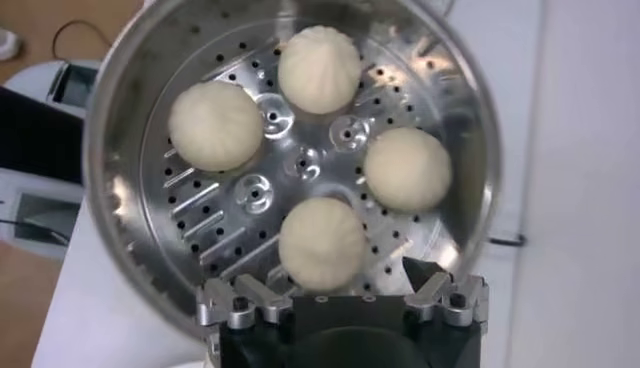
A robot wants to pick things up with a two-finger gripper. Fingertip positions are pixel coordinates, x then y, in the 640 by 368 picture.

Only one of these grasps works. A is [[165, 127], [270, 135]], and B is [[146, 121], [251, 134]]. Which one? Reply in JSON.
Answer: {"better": "A", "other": "finger_hits_object"}

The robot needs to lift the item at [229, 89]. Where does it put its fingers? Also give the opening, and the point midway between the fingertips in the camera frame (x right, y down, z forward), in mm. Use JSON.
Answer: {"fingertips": [[172, 158], [263, 102]], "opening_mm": 90, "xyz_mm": [-88, -51, 280]}

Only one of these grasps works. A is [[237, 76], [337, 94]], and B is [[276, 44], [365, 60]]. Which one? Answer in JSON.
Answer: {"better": "B", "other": "finger_hits_object"}

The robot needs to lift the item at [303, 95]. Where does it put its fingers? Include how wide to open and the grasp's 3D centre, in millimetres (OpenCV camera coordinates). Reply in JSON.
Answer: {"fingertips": [[268, 65], [366, 89]], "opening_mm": 90, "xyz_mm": [-4, -100, 295]}

